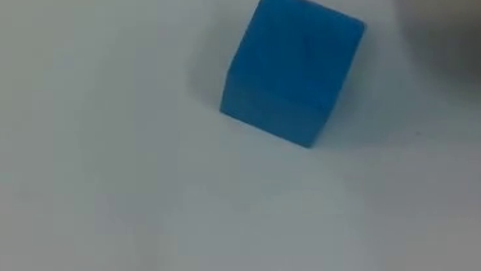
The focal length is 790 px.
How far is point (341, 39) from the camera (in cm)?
35.8
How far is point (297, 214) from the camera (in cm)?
38.2
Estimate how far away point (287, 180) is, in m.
0.388
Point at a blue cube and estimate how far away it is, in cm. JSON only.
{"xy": [292, 66], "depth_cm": 35.4}
